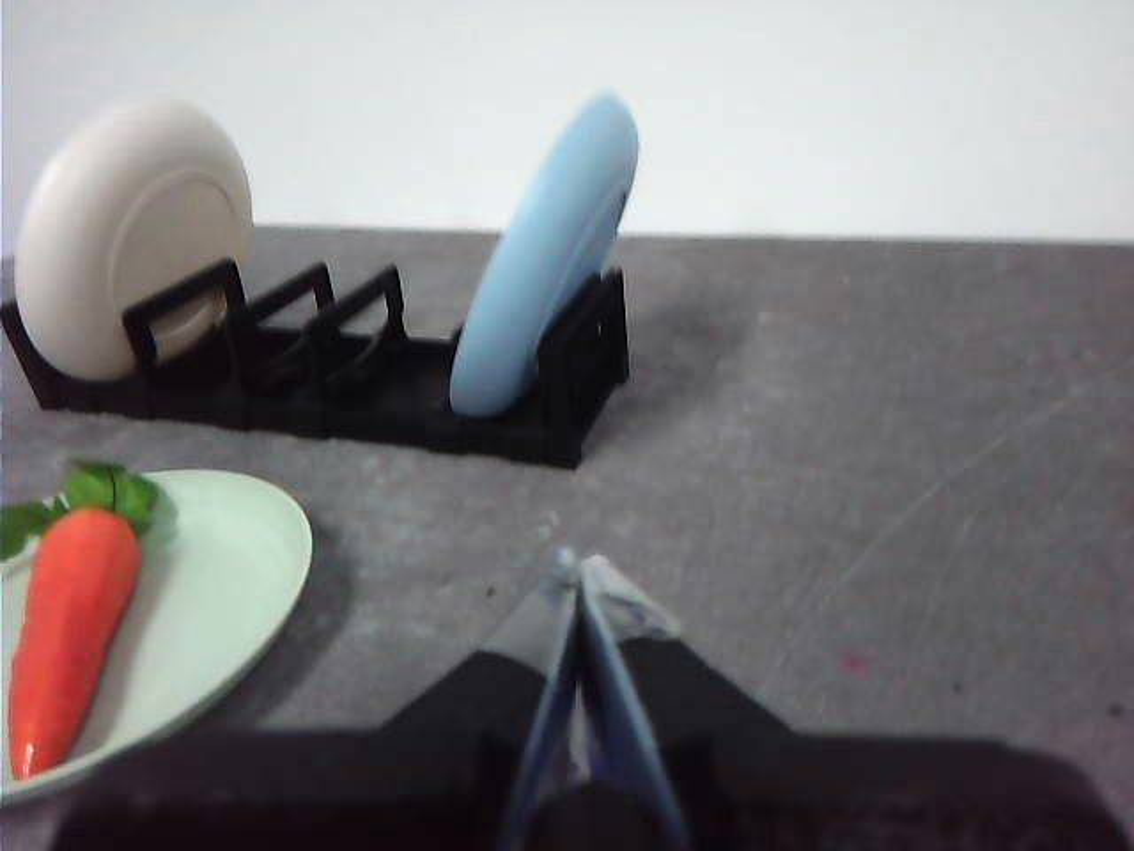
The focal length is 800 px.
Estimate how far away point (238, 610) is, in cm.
36.8
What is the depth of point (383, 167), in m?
0.85
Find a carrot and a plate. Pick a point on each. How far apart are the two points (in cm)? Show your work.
Carrot: at (89, 557), depth ≈ 35.9 cm
Plate: at (557, 240), depth ≈ 37.8 cm
Difference across the image ≈ 25.5 cm
Depth difference = 37.8 - 35.9 = 1.9 cm
Total distance = √(difference across the image² + depth difference²) = √(25.5² + 1.9²) = 25.6 cm
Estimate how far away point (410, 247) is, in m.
0.82
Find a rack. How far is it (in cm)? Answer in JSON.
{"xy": [316, 380], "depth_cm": 48.6}
